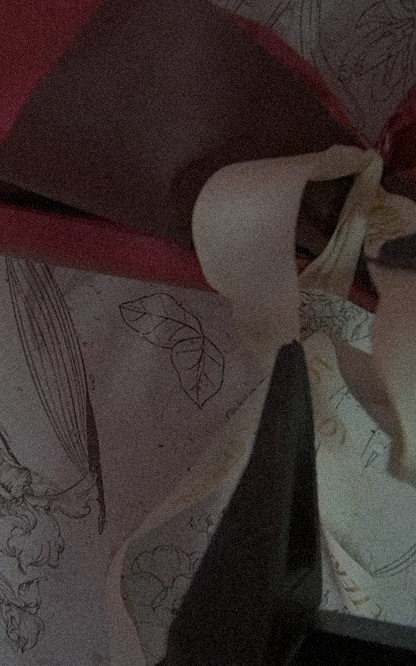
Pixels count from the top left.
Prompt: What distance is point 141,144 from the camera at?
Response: 13.5 centimeters

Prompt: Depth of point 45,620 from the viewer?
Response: 36.2 centimeters

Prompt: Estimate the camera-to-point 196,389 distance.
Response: 25.5 centimeters

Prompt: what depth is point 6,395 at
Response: 28.8 centimeters

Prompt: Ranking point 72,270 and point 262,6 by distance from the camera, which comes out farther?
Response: point 72,270

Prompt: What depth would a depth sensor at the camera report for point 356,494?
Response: 25.7 centimeters

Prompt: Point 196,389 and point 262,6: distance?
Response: 17.5 centimeters

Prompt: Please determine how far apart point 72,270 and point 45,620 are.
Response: 26.9 centimeters

